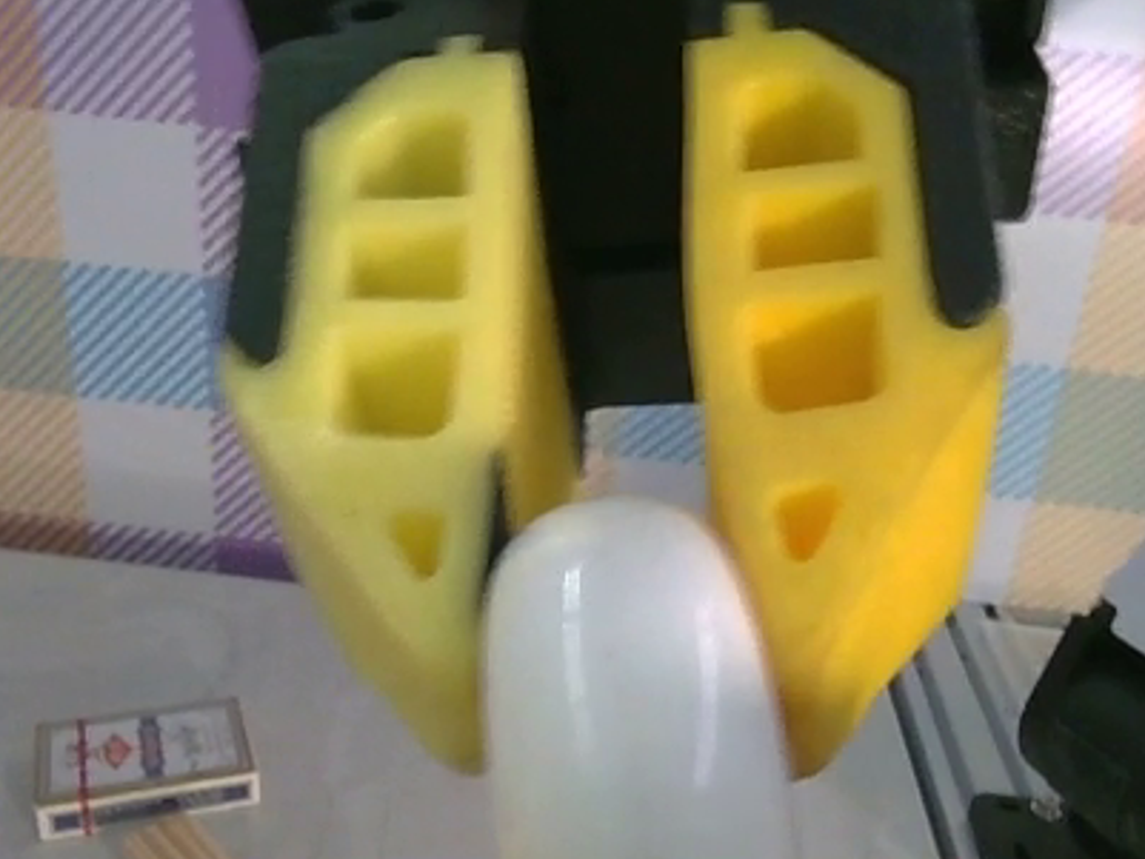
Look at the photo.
- how long the small printed box is (millimeters)?
- About 88 millimetres.
- At what distance from the camera does the small printed box appear (millimeters)?
- It's roughly 482 millimetres from the lens.
